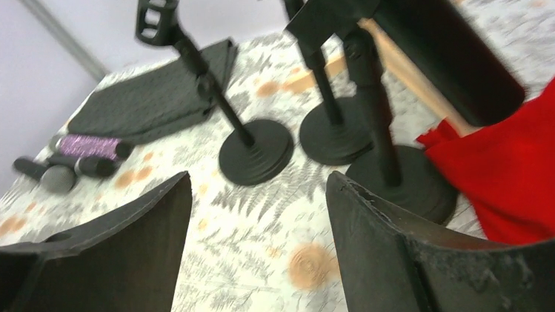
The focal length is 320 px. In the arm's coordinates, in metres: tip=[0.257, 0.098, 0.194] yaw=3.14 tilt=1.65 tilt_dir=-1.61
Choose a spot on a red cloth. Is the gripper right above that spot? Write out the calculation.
Red cloth: at (507, 164)
Where the gripper would land: (355, 304)
Error right in the image ≈ 0.143 m
Error up in the image ≈ 0.064 m
Image right, in the arm's axes = (cos(yaw), sin(yaw)) = (cos(3.14), sin(3.14)) = (-1.000, 0.002)
Image up, in the arm's axes = (-sin(yaw), cos(yaw)) = (-0.002, -1.000)
Move = error right * image right + error up * image up = 0.143 * (-1.000, 0.002) + 0.064 * (-0.002, -1.000) = (-0.143, -0.064) m
Goal = tip + move = (0.257, 0.098) + (-0.143, -0.064) = (0.114, 0.034) m
Length of the move = sqrt((-0.143)^2 + (-0.064)^2) = 0.157 m
Lined up (within 0.02 m)? 0.157 >= 0.02, so no
